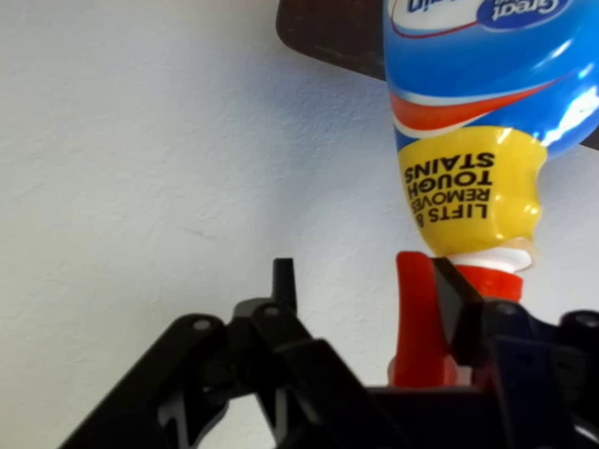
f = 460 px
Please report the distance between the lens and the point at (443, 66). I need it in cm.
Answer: 17.3 centimetres
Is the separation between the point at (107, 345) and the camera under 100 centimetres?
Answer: Yep
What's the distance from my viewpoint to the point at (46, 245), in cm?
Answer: 56.5 centimetres
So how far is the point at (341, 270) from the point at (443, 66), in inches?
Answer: 19.1 inches
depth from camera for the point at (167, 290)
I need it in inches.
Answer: 22.9 inches
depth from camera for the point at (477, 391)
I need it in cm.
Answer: 9.8 centimetres
